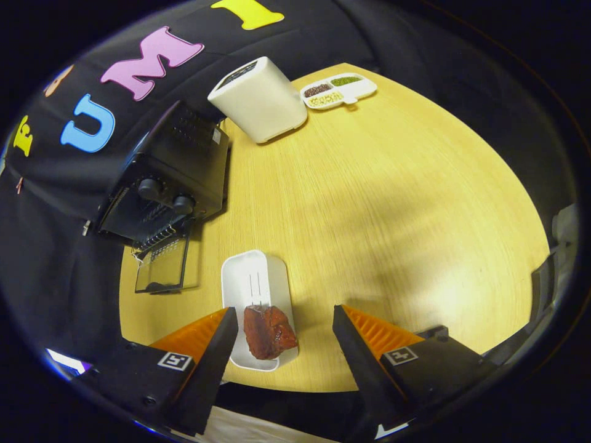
### Let me know the depth of the spot at (197, 325). In centimeters, please. Number only.
10.2

### how far apart the white divided dish at (338, 90) and the tall white box-shaped appliance at (260, 98)
In centimeters, please. Number only.
16.1

### What distance separates the black toaster oven at (170, 175) from the camera in centimeters? Number only.
24.6

### Which of the two, the white divided dish at (338, 90) or the wooden table at (393, 202), is further from the camera?
white divided dish

### nearer the camera? the spot at (135, 261) or the white oblong tray at (255, 280)
white oblong tray at (255, 280)

### Which is more close to camera, the tall white box-shaped appliance at (260, 98) or the spot at (197, 297)?
tall white box-shaped appliance at (260, 98)

### What's the camera's distance to the spot at (180, 241) in centimeters? Number only.
38.1

### How far does the spot at (197, 297) sit from the wooden table at (393, 202) in centimeters? Number only.
35.2

